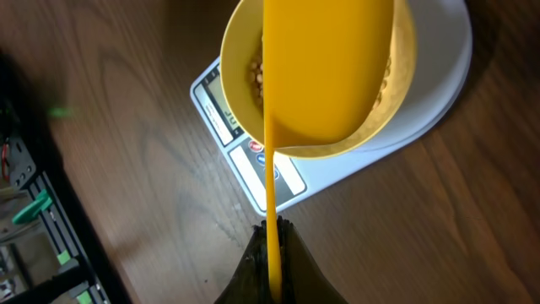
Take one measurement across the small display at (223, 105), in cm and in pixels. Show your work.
True size ≈ 5.1 cm
Opposite edges: (213, 79), (232, 129)
Size in pixels = √((232 − 213)² + (129 − 79)²) = 53 px
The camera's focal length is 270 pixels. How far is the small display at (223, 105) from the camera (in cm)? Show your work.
Depth = focal length × true size / size in pixels = 270 × 5.1 / 53 = 26.0 cm
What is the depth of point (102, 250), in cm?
37.6
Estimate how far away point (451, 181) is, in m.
0.214
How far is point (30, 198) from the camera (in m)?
0.396
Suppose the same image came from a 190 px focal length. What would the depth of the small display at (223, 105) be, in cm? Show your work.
Depth = focal length × true size / size in pixels = 190 × 5.1 / 53 = 18.3 cm
